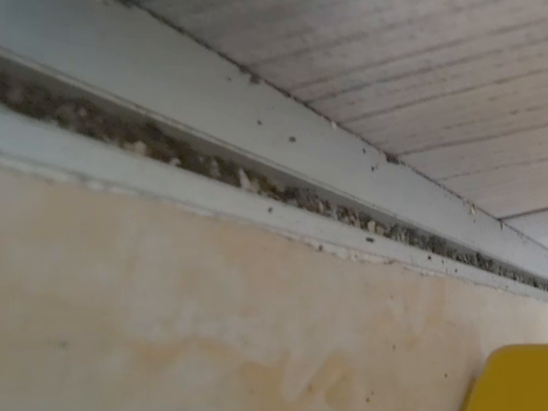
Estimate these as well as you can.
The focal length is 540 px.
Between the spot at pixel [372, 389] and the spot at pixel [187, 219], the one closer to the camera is the spot at pixel [187, 219].
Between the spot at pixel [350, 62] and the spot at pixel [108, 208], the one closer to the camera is the spot at pixel [108, 208].
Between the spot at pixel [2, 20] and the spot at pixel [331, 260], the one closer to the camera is the spot at pixel [2, 20].
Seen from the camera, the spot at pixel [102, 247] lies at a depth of 87 millimeters.
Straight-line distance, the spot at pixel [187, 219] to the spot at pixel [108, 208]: 15 millimeters.
